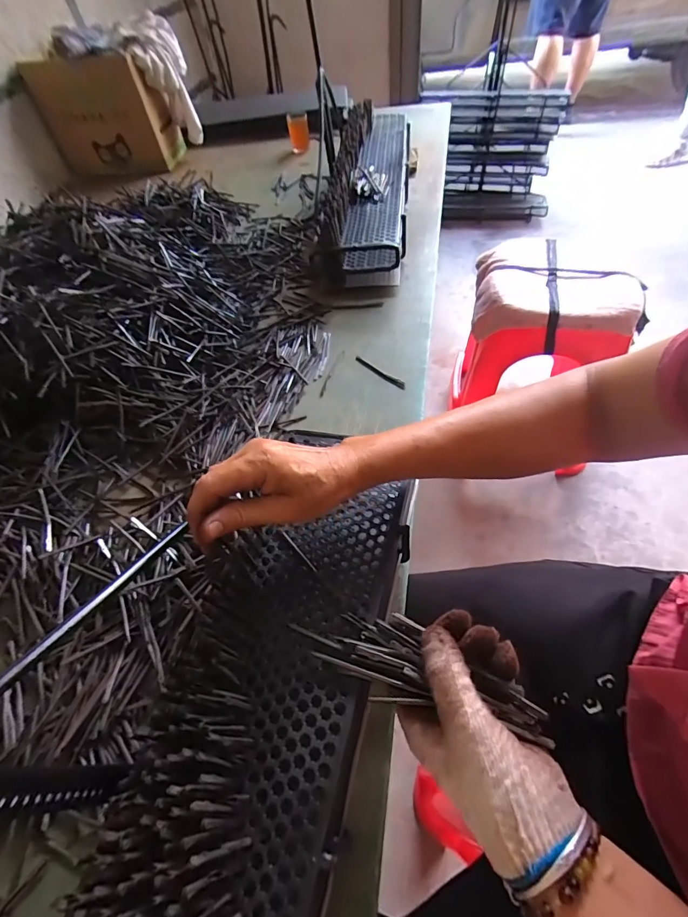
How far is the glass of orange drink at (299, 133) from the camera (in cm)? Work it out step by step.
Edges: (296, 114), (301, 154)
Physical size ≈ 11.0 cm
Size in the image = sqrt((301 - 296)^2 + (154 - 114)^2) = 40 px
Focal length ≈ 410 px
Depth = focal length * physical size / size in the image = 410 * 11.0 / 40 = 112.8 cm
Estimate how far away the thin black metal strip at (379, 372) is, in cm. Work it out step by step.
Edges: (355, 358), (405, 387)
Physical size ≈ 8.3 cm
Size in the image = sqrt((405 - 355)^2 + (387 - 358)^2) = 58 px
Depth = focal length * physical size / size in the image = 410 * 8.3 / 58 = 58.7 cm
